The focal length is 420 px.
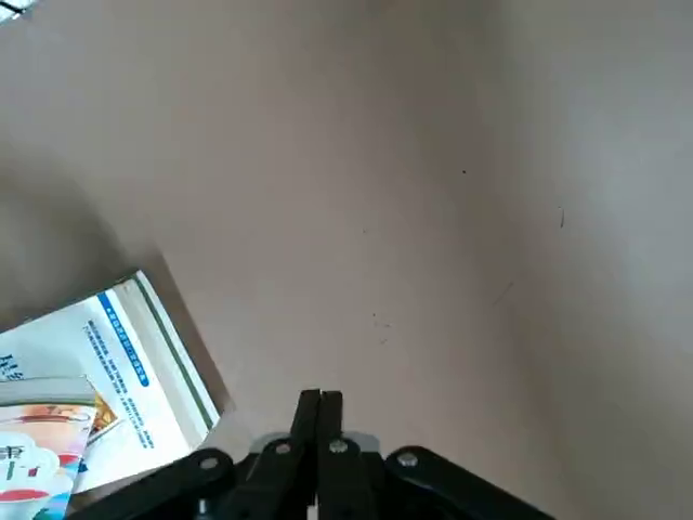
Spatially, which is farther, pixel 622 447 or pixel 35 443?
pixel 622 447

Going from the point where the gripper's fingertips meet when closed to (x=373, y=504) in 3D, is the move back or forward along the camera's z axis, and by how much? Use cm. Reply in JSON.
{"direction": "back", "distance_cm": 7.6}

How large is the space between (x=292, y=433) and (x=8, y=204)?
16.88 inches

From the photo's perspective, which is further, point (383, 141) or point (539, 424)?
point (539, 424)

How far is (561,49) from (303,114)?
0.226 meters

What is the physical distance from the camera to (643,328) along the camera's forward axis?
0.390 meters

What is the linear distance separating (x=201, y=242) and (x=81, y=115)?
0.157 metres

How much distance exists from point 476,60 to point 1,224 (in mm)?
467

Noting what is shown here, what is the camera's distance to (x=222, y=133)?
0.377 meters

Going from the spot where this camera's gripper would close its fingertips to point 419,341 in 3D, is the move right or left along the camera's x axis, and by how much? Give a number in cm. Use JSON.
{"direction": "right", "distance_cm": 7.7}

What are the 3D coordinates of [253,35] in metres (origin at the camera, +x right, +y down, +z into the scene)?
(-0.082, -0.197, 0.361)

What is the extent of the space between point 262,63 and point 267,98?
2.9 cm

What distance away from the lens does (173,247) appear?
396 mm

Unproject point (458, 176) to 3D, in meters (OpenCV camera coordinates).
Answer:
(0.099, -0.077, 0.373)

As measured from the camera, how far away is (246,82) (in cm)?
36.8

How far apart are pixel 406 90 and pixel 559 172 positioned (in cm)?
15.3

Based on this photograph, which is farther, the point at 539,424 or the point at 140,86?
the point at 539,424

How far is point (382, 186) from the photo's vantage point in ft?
1.240

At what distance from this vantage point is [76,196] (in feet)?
1.288

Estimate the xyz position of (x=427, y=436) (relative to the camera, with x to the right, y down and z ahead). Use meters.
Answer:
(0.079, 0.174, 0.418)

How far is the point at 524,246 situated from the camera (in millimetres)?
381

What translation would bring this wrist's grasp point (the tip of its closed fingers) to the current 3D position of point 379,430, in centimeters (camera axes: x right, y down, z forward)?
(4.0, 11.5, 26.4)

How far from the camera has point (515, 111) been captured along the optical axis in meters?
0.362

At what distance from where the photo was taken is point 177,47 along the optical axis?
36.6cm

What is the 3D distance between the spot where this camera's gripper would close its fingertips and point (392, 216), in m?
0.251
